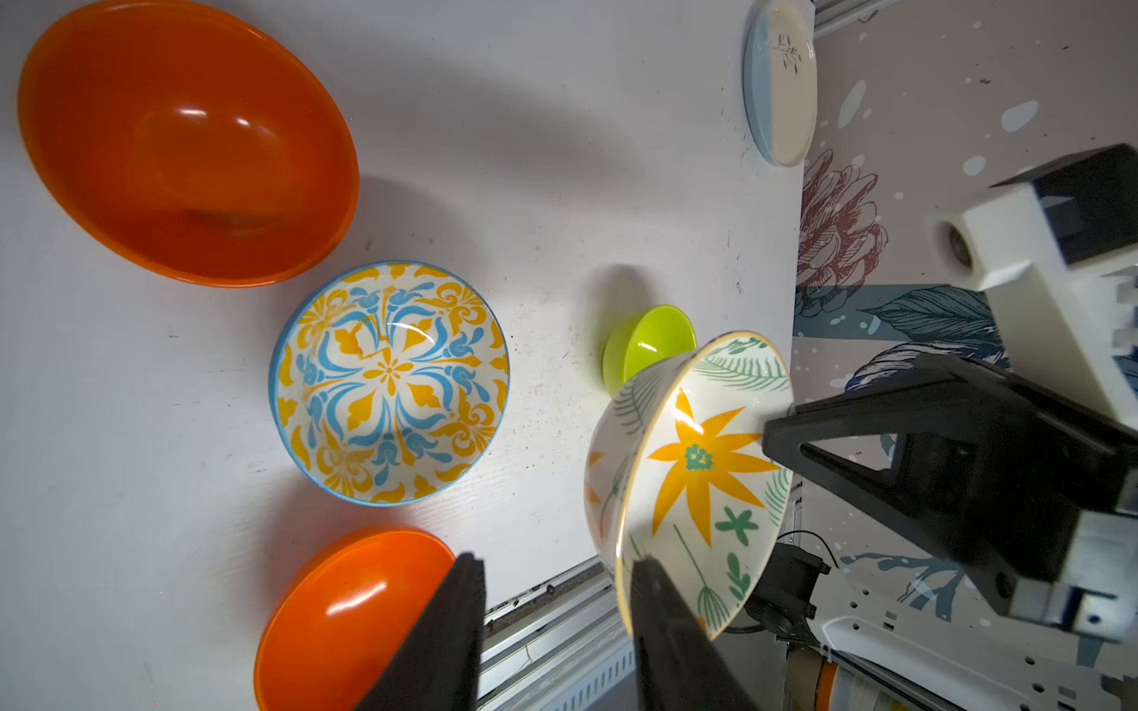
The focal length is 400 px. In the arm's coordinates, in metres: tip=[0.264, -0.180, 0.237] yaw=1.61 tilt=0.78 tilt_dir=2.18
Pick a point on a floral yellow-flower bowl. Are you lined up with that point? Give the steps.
Floral yellow-flower bowl: at (389, 368)
Where the gripper would land if it went straight down: (365, 419)
Gap right in the picture ≈ 0.015 m
Gap up in the picture ≈ 0.027 m
Picture right, in the arm's axes = (cos(yaw), sin(yaw)) = (cos(1.61), sin(1.61)) = (-0.039, 0.999)
Picture up, in the arm's axes = (-sin(yaw), cos(yaw)) = (-0.999, -0.039)
Move = gap right × picture right + gap up × picture up = 0.015 × (-0.039, 0.999) + 0.027 × (-0.999, -0.039) = (-0.028, 0.014) m
Goal = tip + move = (0.264, -0.180) + (-0.028, 0.014) = (0.236, -0.166) m
Distance to move = √((-0.028)² + 0.014²) = 0.031 m
Lined up (within 0.02 m)? 0.031 ≥ 0.02, so no
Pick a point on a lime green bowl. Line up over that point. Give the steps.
Lime green bowl: at (654, 336)
Where the gripper would land if it went straight down: (365, 419)
Gap right in the picture ≈ 0.263 m
Gap up in the picture ≈ 0.037 m
Picture right, in the arm's axes = (cos(yaw), sin(yaw)) = (cos(1.61), sin(1.61)) = (-0.039, 0.999)
Picture up, in the arm's axes = (-sin(yaw), cos(yaw)) = (-0.999, -0.039)
Move = gap right × picture right + gap up × picture up = 0.263 × (-0.039, 0.999) + 0.037 × (-0.999, -0.039) = (-0.047, 0.261) m
Goal = tip + move = (0.264, -0.180) + (-0.047, 0.261) = (0.217, 0.081) m
Distance to move = √((-0.047)² + 0.261²) = 0.265 m
Lined up before moving (within 0.02 m)? 0.265 ≥ 0.02, so no
